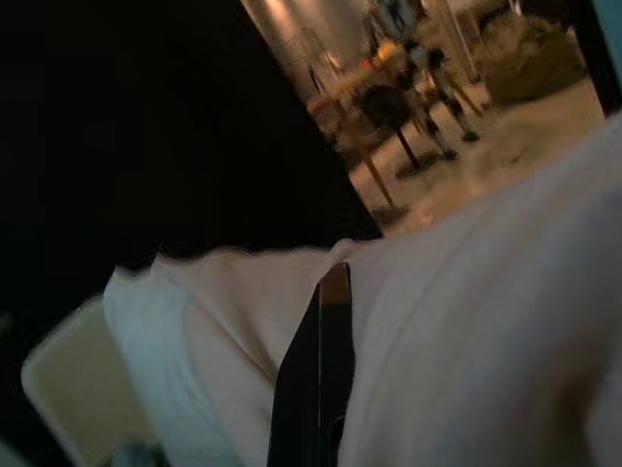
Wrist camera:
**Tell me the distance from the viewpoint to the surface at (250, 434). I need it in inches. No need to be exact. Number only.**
4

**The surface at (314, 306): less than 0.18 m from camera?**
Yes

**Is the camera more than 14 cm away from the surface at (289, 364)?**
No

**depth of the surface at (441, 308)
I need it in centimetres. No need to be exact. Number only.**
7

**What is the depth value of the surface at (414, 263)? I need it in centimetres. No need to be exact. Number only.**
8

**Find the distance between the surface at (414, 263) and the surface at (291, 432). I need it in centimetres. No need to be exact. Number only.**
3

